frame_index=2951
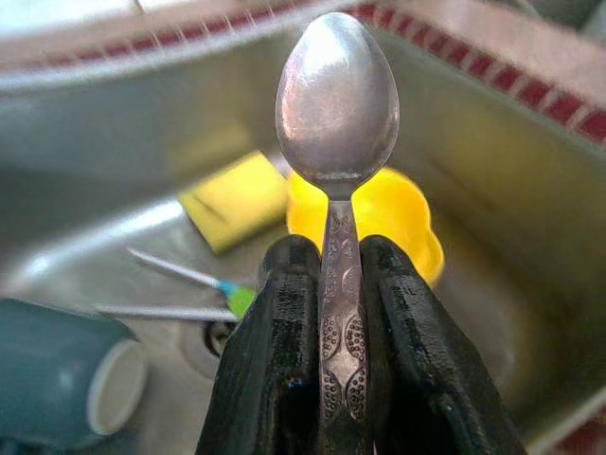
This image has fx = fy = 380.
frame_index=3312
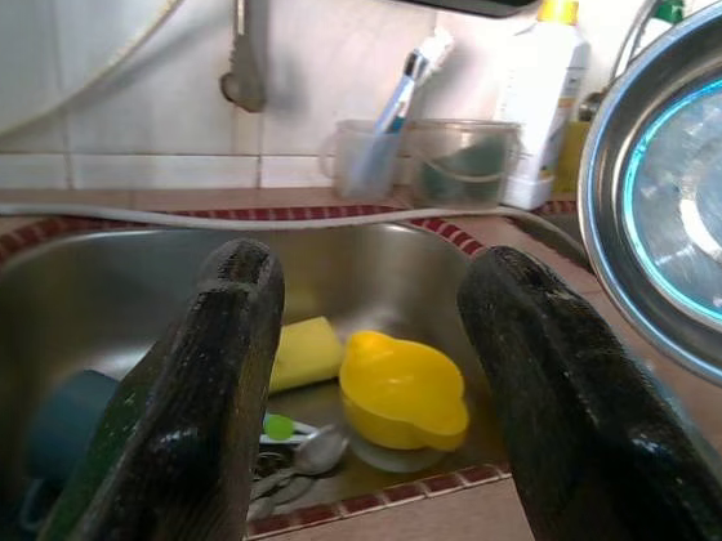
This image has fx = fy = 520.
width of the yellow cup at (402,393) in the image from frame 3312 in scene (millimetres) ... 105
